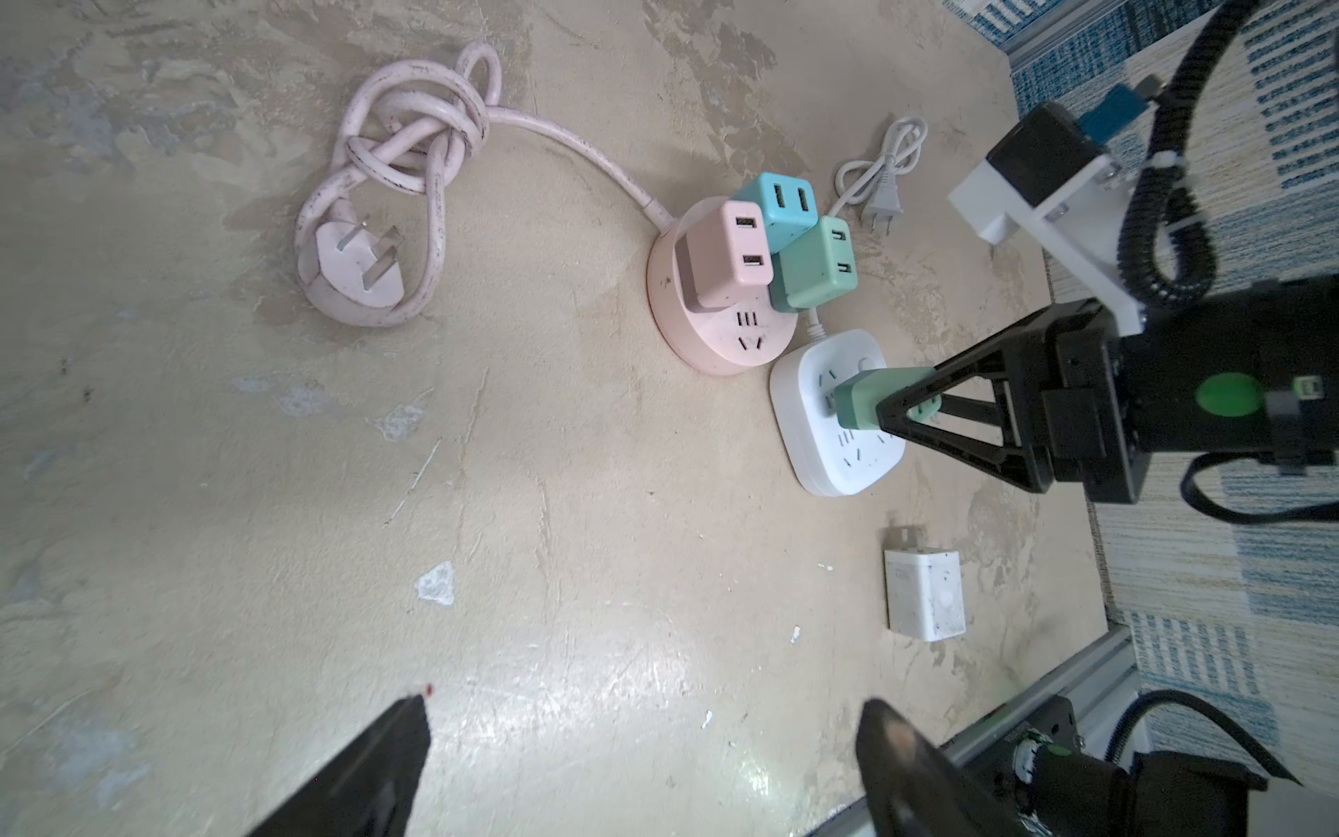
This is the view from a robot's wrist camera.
<question>With depth measured from the camera, does `depth(the three-pin plug) > depth(the round pink strip)` hold?</question>
<answer>no</answer>
<question>Applying a synthetic depth-of-field filter focused right near the lens, which would lose more detail, the round pink strip or the three-pin plug?</question>
<answer>the round pink strip</answer>
<question>Moving the three-pin plug away from the photo's centre by pulling: which side is the puller on, right or left?</question>
<answer>left</answer>
<question>Measured horizontally, which side edge of the photo is a shorter distance from the three-pin plug: left or right?</question>
<answer>left</answer>
